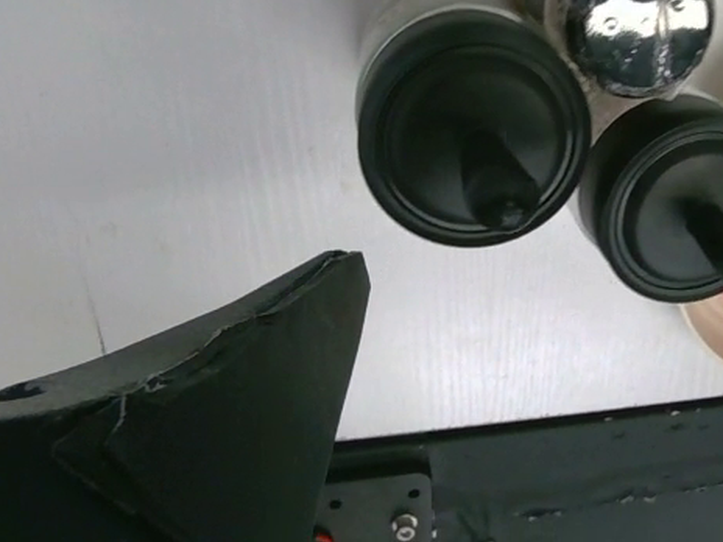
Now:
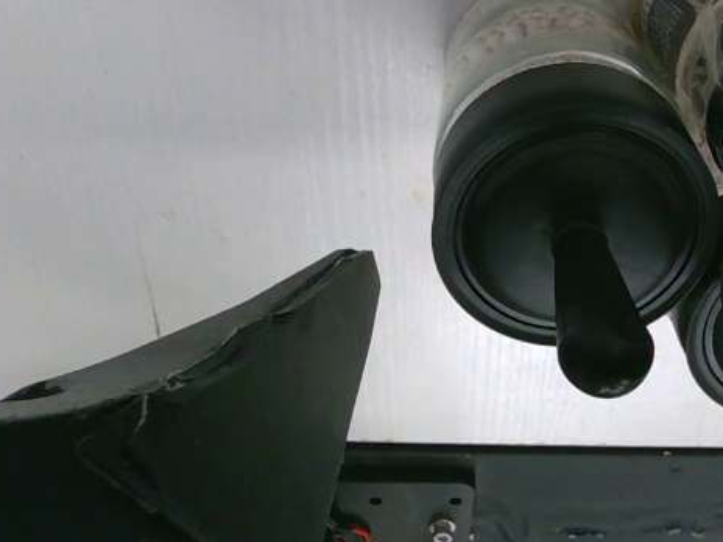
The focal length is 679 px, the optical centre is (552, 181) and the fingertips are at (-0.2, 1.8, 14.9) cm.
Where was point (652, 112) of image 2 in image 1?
[522, 33]
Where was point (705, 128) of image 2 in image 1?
[567, 47]
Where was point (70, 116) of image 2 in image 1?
[8, 139]
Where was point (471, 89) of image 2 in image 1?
[373, 53]
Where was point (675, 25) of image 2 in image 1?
out of view
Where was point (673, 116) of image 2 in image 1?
[540, 40]
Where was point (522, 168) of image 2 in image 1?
[423, 85]
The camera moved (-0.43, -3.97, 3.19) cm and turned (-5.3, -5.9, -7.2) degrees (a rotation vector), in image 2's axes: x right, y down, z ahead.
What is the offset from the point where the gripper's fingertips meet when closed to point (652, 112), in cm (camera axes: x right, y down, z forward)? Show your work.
In image 1: (522, 33)
Lens distortion: small
Without the rotation = (522, 33) rotated by (5.3, 5.9, 7.2) degrees = (615, -33)
Shift in y = -33 - 112 = -145 px
Pixels from centre = -33 - 181 = -214 px
Depth = (focal length * move down - pixels from centre * move ahead) / shift = (679 * (-3.97) - (-214) * 3.19) / (-145) = (-2695.63 - (-682.66)) / (-145) = -2012.97 / (-145) = 13.9 cm
Right of the camera = (x - centre x) * depth / focal length = (652 - 552) * 13.9 / 679 = 2.0 cm
Down from the camera = (y - centre y) * depth / focal length = (112 - 181) * 13.9 / 679 = -1.4 cm
From the fingertips = (right, down, depth) - fingertips = (2.0, -1.4, 13.9) - (-0.2, 1.8, 14.9) = (2.2, -3.2, -1.0) cm
Between the fingers? no
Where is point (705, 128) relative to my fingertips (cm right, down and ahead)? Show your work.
In image 1: (567, 47)
Lens distortion: small
Without the rotation = (567, 47) rotated by (5.3, 5.9, 7.2) degrees = (660, -14)
Shift in y = -14 - 128 = -142 px
Pixels from centre = -14 - 181 = -195 px
Depth = (focal length * move down - pixels from centre * move ahead) / shift = (679 * (-3.97) - (-195) * 3.19) / (-142) = (-2695.63 - (-622.05)) / (-142) = -2073.58 / (-142) = 14.6 cm
Right of the camera = (x - centre x) * depth / focal length = (705 - 552) * 14.6 / 679 = 3.3 cm
Down from the camera = (y - centre y) * depth / focal length = (128 - 181) * 14.6 / 679 = -1.1 cm
From the fingertips = (right, down, depth) - fingertips = (3.3, -1.1, 14.6) - (-0.2, 1.8, 14.9) = (3.5, -2.9, -0.3) cm
Between the fingers? no
